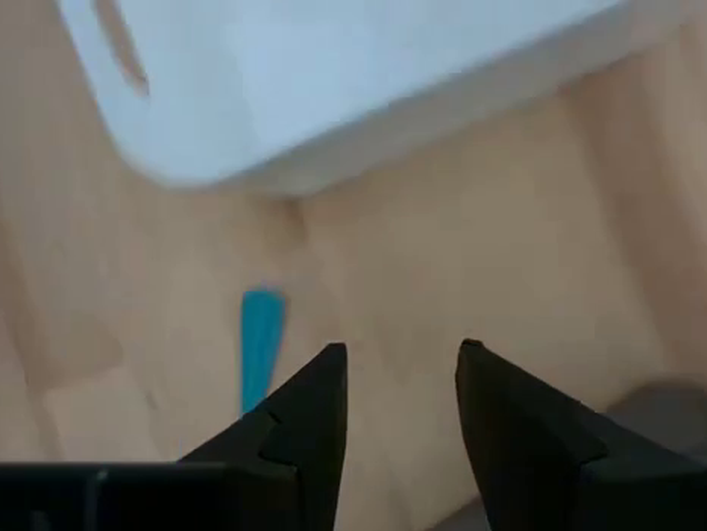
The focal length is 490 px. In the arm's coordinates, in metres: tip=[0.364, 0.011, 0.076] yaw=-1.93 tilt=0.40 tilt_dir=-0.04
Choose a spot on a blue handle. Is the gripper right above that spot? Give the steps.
Blue handle: at (258, 348)
Where the gripper would land: (418, 329)
Offset right in the image ≈ -0.064 m
Offset up in the image ≈ -0.008 m
Image right, in the arm's axes = (cos(yaw), sin(yaw)) = (cos(-1.93), sin(-1.93)) = (-0.352, -0.936)
Image up, in the arm's axes = (-sin(yaw), cos(yaw)) = (0.936, -0.352)
Move = offset right × image right + offset up × image up = -0.064 × (-0.352, -0.936) + (-0.008) × (0.936, -0.352) = (0.015, 0.063) m
Target = tip + move = (0.364, 0.011) + (0.015, 0.063) = (0.379, 0.074) m
Distance to move = √(0.015² + 0.063²) = 0.065 m
Lined up (within 0.02 m)? 0.065 ≥ 0.02, so no
